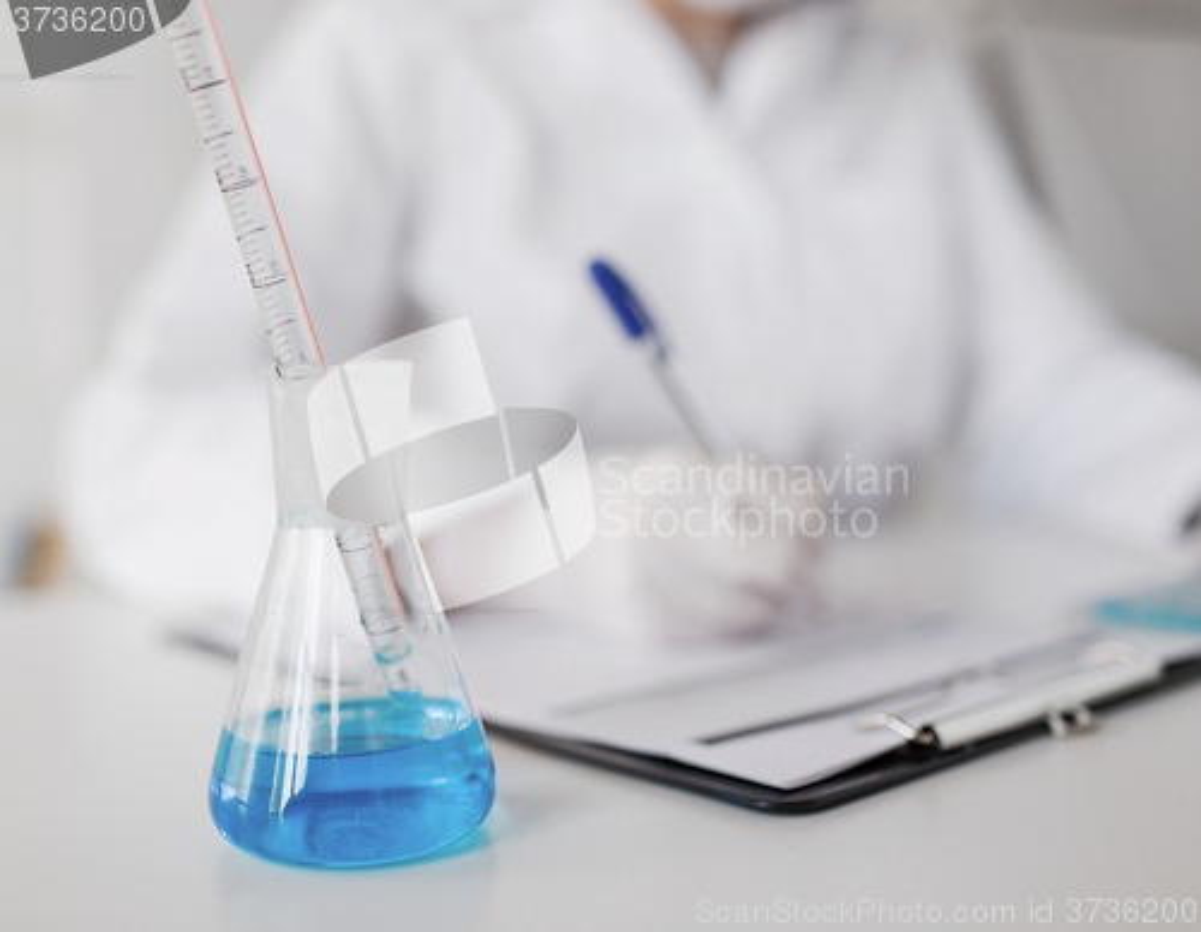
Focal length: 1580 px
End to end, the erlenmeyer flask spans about 128 millimetres.
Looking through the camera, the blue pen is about 670 millimetres away.
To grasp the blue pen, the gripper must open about 11 millimetres.
